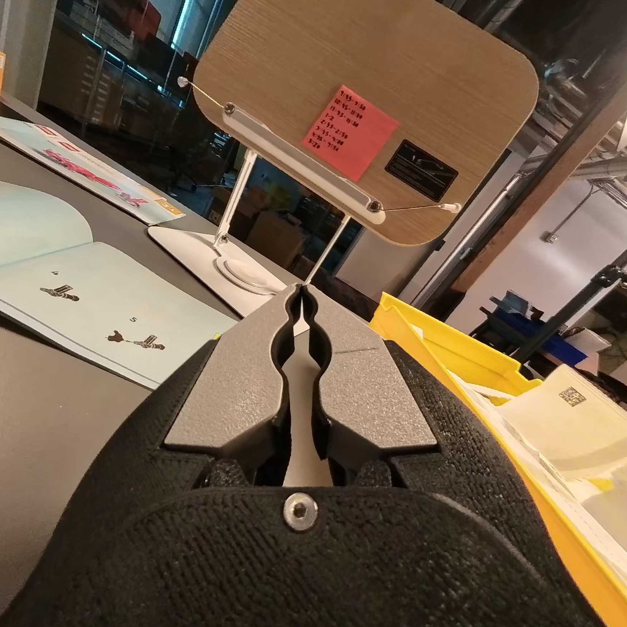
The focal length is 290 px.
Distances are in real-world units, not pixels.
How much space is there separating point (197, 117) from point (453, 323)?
4417 mm

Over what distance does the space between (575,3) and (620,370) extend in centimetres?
497.4

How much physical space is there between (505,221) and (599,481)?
2.804m

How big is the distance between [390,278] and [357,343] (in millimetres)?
4210

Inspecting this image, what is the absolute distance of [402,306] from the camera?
30.8 cm

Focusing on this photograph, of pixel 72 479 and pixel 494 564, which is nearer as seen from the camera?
pixel 494 564

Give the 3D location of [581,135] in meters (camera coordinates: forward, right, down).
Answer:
(2.237, 2.019, -1.351)

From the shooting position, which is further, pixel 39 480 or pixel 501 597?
pixel 39 480

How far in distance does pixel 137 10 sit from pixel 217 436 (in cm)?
448.5

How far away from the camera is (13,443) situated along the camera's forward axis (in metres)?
0.115

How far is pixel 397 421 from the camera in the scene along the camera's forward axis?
0.071 metres

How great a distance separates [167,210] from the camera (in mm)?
438

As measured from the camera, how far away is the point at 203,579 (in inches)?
1.67

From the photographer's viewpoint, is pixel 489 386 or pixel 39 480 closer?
pixel 39 480

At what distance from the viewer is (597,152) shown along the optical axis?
2.755m

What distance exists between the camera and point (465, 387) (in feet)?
0.803

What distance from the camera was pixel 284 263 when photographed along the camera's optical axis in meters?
2.839

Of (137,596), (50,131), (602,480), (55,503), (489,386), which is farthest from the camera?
(50,131)

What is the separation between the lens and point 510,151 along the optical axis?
3442 millimetres

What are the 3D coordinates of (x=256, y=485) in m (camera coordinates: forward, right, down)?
(0.162, -0.032, 0.097)

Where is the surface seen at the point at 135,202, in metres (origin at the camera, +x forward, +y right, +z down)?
(0.383, -0.244, -0.153)

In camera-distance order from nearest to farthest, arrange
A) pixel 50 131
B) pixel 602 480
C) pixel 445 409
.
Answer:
1. pixel 445 409
2. pixel 602 480
3. pixel 50 131
